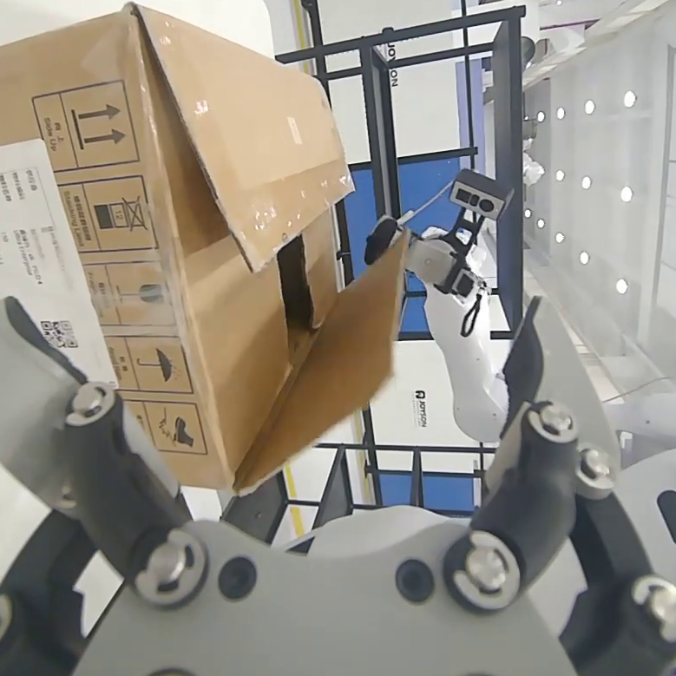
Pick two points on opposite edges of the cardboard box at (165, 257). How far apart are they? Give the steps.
True size ≈ 23.3 cm
Opposite edges: (88, 21), (242, 489)
Size in the image = sqrt((242 - 88)^2 + (489 - 21)^2) = 493 px
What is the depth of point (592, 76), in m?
4.93
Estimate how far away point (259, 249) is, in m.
0.20
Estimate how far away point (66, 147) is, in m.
0.17
